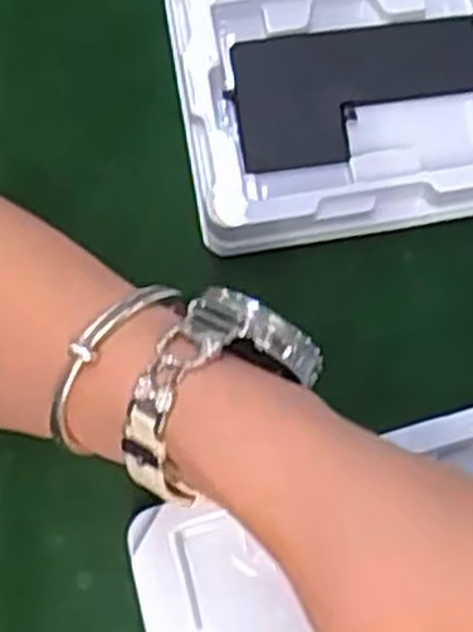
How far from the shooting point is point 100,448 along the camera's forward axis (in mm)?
299

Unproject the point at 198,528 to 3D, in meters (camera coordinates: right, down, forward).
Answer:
(-0.013, 0.071, 0.315)

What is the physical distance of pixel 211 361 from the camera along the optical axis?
0.26 metres

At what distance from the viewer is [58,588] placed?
0.33m

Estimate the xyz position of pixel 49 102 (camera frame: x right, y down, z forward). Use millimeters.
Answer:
(-82, -93, 397)

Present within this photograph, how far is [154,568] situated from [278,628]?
46mm

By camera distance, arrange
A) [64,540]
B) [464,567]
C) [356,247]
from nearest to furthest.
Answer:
[464,567], [64,540], [356,247]

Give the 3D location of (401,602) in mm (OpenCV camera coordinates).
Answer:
(39, 66, 217)

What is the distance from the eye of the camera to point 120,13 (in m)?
0.41

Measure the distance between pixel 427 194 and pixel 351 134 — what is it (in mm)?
41

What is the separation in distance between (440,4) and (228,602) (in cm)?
25.6

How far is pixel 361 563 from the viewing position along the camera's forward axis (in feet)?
0.74

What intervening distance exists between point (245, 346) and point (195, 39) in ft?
0.55

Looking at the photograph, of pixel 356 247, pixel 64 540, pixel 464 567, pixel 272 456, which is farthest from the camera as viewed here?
pixel 356 247

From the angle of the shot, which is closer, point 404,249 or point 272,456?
point 272,456

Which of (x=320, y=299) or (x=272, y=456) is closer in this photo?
(x=272, y=456)

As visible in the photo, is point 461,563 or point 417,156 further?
point 417,156

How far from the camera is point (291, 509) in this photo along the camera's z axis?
23.4 centimetres

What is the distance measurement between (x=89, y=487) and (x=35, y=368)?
0.05 m

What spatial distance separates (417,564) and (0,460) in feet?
0.59

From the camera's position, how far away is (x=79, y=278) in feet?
1.04

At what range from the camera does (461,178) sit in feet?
1.14

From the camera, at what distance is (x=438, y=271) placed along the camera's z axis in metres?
0.36
